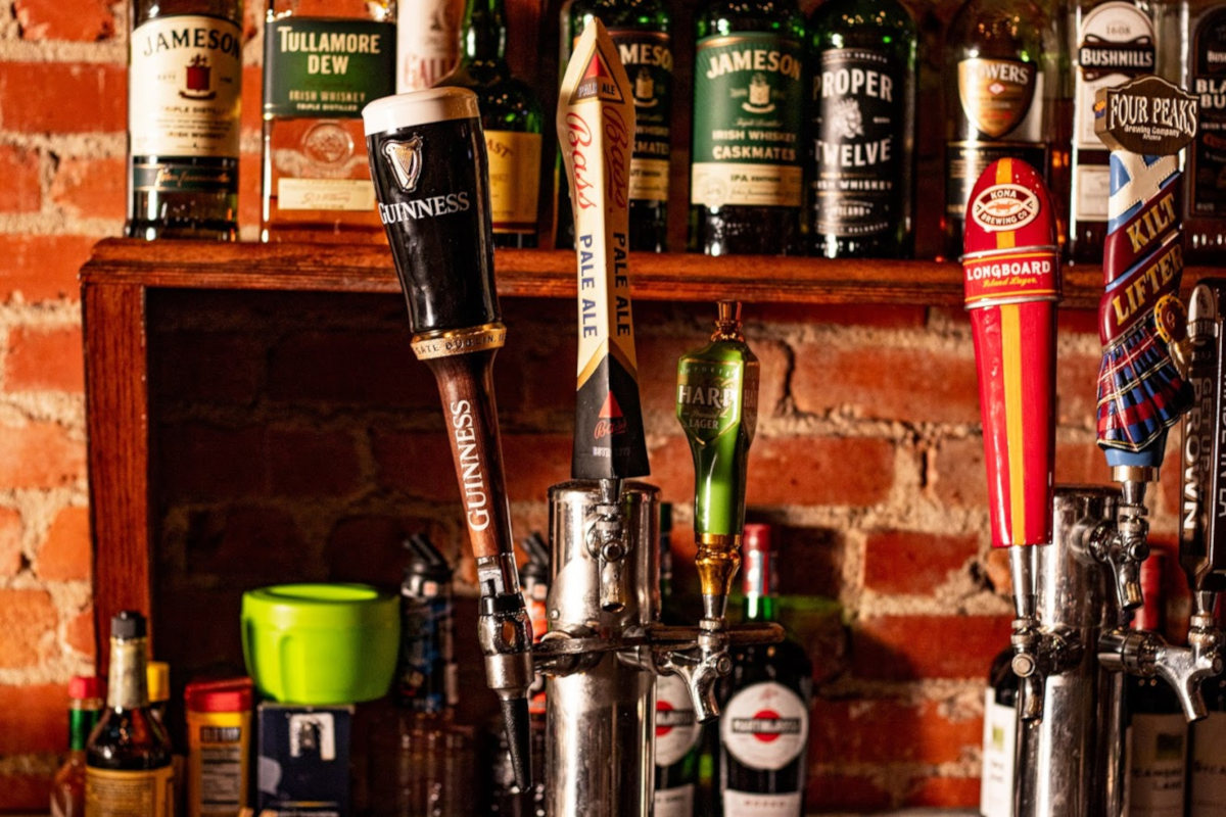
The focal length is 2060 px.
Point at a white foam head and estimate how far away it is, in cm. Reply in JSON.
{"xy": [418, 109], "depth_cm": 115.8}
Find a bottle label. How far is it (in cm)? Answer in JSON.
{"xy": [857, 141], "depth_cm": 149.9}
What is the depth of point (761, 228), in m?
1.500
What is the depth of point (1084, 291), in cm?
146.4
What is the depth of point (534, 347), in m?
1.659
